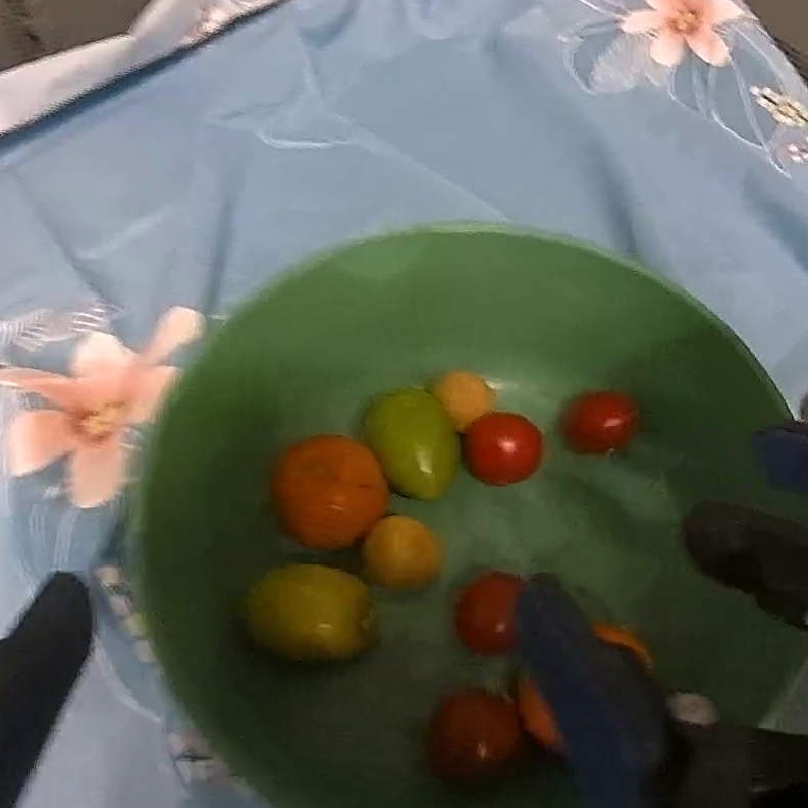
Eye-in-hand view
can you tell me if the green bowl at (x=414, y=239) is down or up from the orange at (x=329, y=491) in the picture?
up
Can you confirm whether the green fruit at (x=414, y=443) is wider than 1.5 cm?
yes
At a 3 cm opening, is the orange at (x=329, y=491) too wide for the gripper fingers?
yes
